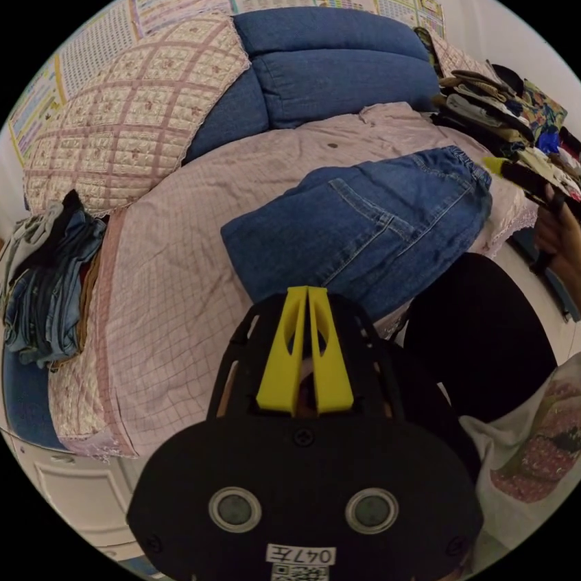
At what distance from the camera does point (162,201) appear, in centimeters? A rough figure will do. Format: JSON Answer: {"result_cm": 91}
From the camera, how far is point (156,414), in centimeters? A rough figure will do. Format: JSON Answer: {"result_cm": 41}
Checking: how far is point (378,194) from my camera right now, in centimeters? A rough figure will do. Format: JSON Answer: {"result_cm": 55}
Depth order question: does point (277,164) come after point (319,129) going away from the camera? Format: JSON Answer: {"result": false}
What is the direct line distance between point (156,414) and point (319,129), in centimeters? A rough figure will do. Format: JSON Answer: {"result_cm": 166}
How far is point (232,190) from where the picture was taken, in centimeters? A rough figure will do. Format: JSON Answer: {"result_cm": 78}
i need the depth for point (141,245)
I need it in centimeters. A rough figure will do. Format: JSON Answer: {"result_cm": 75}
